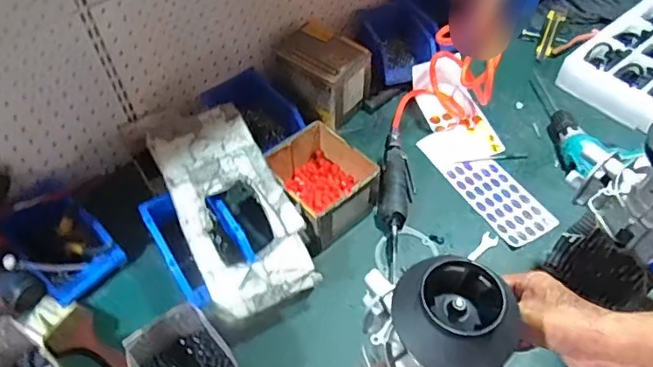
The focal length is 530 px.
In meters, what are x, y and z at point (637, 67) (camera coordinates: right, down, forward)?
(0.603, -0.224, 1.021)

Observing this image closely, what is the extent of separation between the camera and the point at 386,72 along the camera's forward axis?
3.433 ft

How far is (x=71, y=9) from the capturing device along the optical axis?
72.0 centimetres

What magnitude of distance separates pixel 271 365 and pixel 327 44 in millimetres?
556

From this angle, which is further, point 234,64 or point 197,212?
point 234,64

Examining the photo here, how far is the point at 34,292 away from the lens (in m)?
0.713

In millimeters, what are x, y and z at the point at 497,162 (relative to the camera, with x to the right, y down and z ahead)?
(309, -39, 953)

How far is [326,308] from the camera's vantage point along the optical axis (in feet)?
2.606

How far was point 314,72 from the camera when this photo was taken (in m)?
0.932

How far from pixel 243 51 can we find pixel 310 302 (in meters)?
0.473

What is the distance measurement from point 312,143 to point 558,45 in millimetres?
648

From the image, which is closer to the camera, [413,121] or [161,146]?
[161,146]

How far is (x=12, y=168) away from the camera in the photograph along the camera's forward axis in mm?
803

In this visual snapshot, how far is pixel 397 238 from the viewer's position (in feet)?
2.771

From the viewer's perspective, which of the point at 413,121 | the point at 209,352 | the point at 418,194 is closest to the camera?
the point at 209,352

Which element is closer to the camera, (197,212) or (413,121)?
(197,212)

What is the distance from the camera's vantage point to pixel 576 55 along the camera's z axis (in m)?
1.031

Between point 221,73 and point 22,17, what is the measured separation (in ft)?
1.128

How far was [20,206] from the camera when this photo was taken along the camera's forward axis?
31.03 inches

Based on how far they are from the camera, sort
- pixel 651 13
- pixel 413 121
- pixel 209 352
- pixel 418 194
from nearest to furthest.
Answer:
pixel 209 352
pixel 418 194
pixel 413 121
pixel 651 13

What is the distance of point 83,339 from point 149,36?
18.37 inches

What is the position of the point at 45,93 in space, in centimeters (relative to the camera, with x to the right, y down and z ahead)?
(-41.2, -13.3, 77.4)

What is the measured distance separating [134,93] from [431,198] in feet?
1.725
